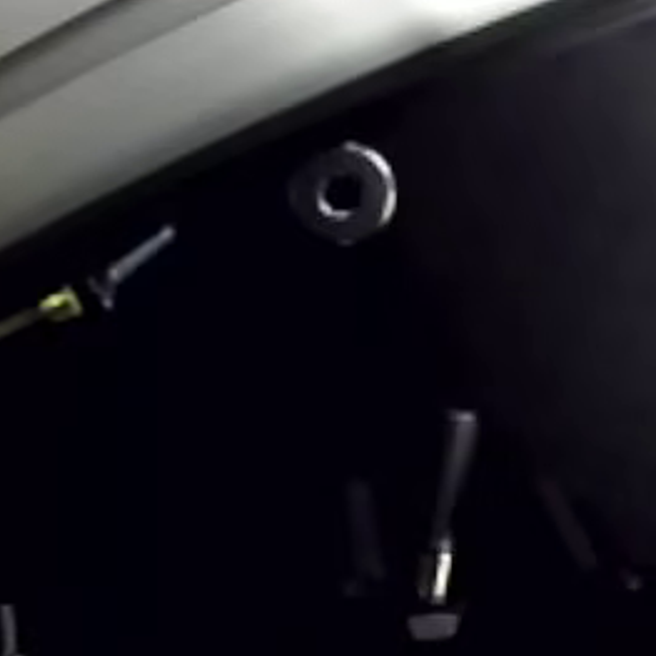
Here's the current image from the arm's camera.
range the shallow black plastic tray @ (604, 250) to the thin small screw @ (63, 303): 3.8 inches
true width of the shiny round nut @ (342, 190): 0.7 inches
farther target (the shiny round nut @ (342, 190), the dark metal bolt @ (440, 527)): The dark metal bolt
